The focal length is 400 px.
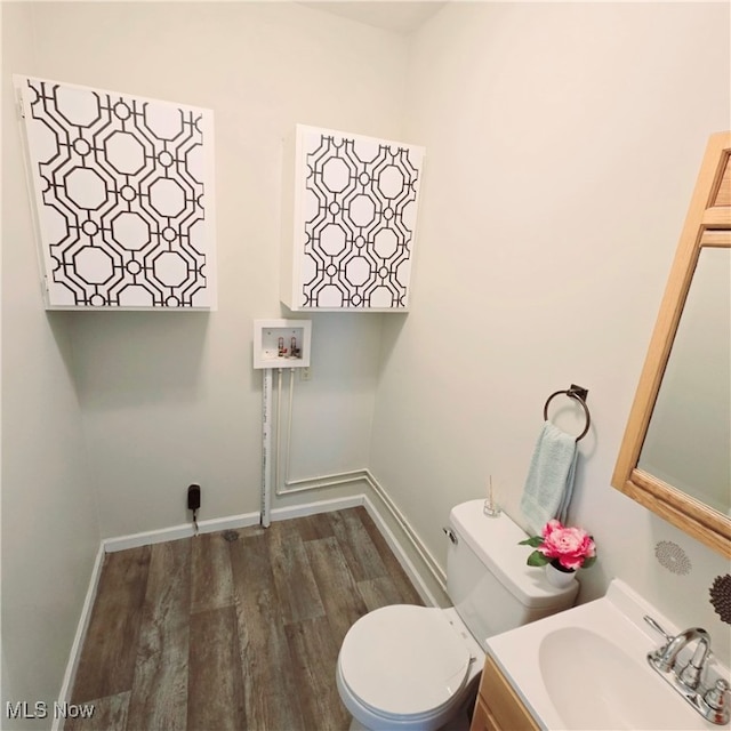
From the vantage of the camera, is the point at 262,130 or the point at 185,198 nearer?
the point at 185,198

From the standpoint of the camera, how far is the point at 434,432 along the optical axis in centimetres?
183

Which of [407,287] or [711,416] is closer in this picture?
[711,416]

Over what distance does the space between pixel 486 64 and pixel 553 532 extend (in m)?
1.57

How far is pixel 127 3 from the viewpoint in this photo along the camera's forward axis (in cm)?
148

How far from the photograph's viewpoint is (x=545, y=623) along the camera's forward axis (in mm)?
995

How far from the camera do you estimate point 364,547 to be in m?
2.27

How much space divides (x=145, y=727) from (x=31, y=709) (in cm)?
41

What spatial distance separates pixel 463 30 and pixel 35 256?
176 cm

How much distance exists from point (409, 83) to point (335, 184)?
0.74 meters

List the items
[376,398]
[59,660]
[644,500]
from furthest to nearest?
[376,398]
[59,660]
[644,500]

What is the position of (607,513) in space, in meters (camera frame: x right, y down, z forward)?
(0.64, 0.39, 1.08)

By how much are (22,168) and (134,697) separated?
1.87 metres

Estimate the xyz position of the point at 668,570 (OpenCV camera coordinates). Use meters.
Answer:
(0.70, 0.48, 0.93)

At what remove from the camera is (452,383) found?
5.54ft

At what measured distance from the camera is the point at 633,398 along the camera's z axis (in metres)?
1.00

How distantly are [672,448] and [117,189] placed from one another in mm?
1810

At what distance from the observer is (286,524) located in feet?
7.89

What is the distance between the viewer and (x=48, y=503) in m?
1.36

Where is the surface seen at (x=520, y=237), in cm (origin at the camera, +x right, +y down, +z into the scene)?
(51, -42, 133)

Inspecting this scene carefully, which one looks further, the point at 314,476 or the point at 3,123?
the point at 314,476

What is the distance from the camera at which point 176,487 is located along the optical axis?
2.14m

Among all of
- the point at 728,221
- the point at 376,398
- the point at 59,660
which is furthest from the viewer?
the point at 376,398
